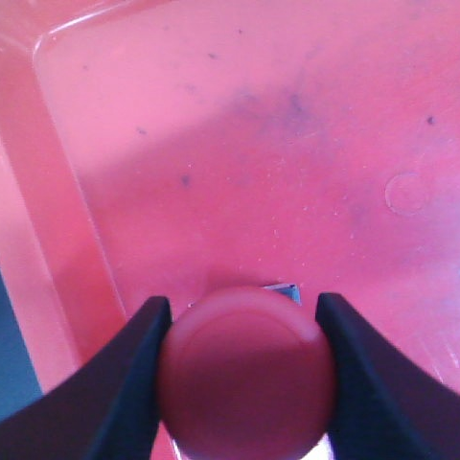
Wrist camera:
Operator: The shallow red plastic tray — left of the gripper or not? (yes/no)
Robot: yes
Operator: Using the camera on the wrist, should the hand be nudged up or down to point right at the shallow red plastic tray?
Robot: The answer is up.
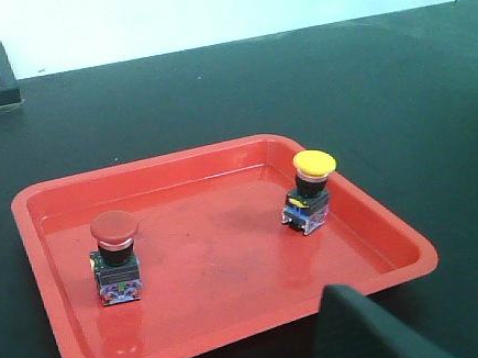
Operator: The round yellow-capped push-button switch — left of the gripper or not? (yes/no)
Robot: no
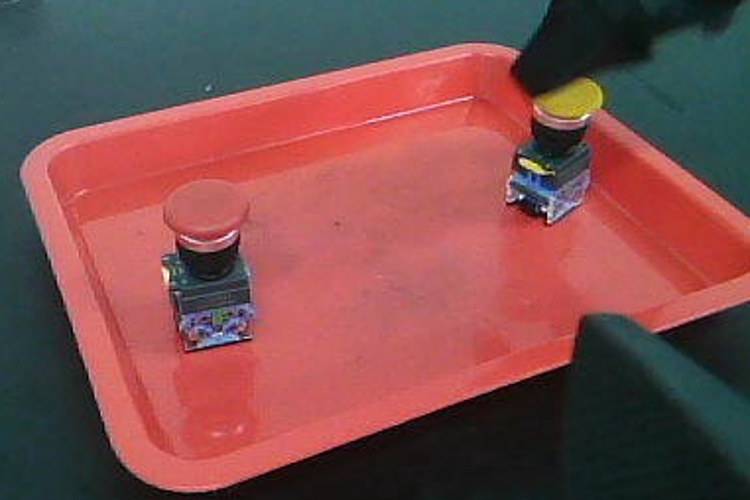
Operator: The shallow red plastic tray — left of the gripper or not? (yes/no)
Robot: no
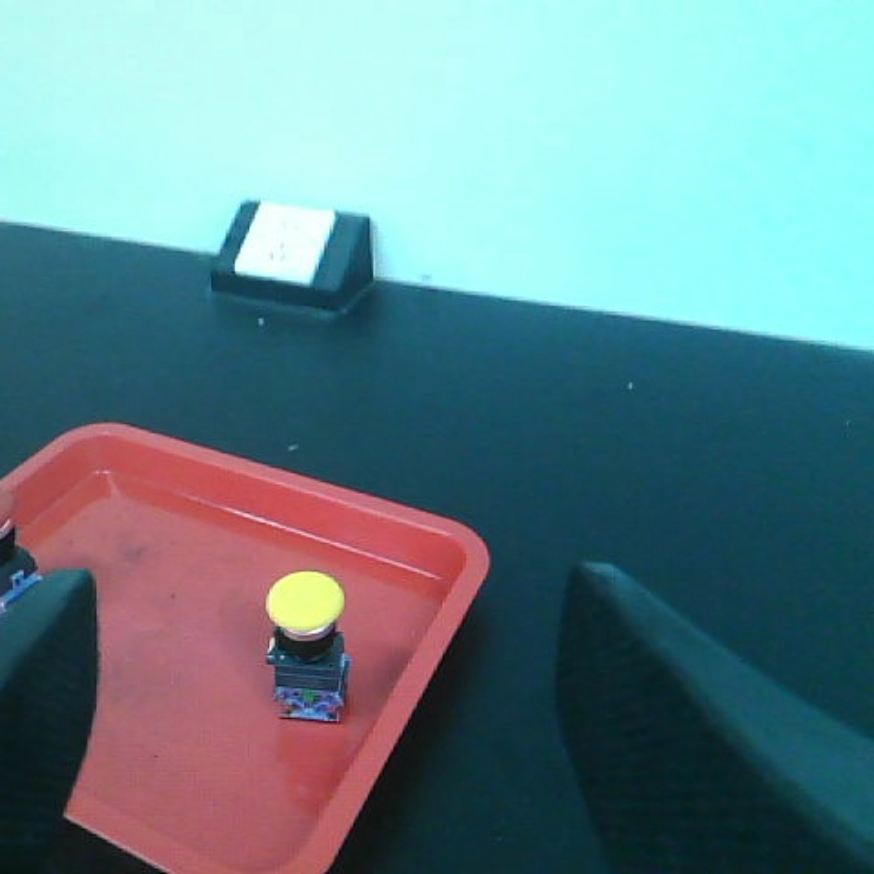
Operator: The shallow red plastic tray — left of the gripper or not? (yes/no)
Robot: yes
